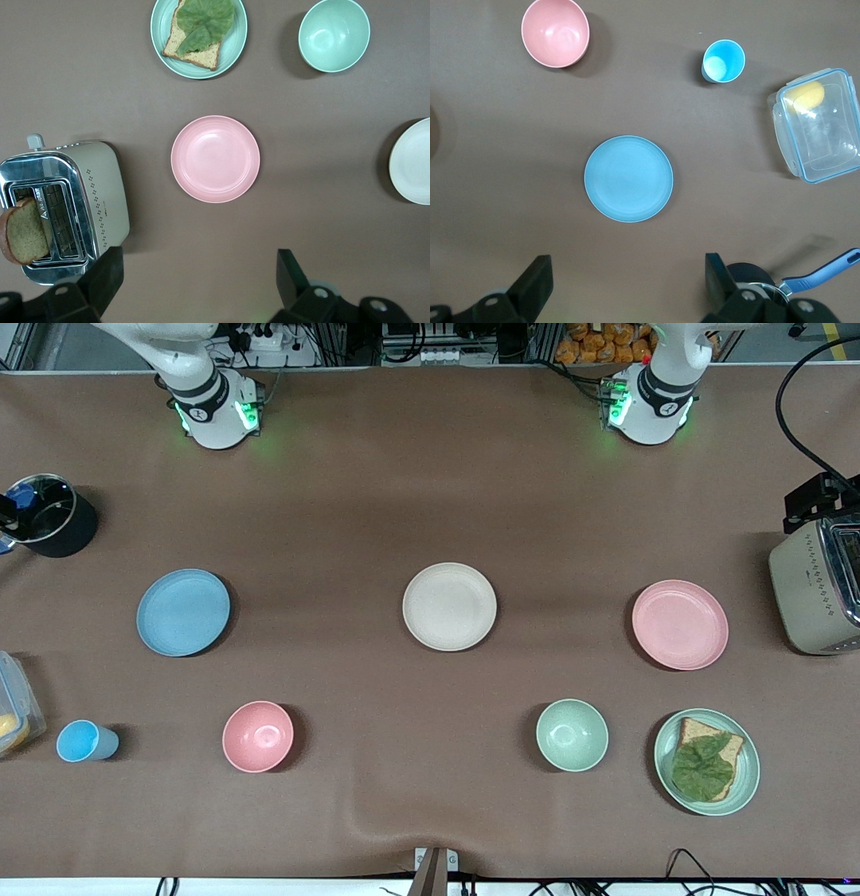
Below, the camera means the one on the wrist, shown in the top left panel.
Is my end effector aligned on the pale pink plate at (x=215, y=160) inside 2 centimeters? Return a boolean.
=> False
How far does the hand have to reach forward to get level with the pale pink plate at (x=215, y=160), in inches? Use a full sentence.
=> Along the tool axis, the pale pink plate at (x=215, y=160) sits beyond the tool tip by 17.4 inches.
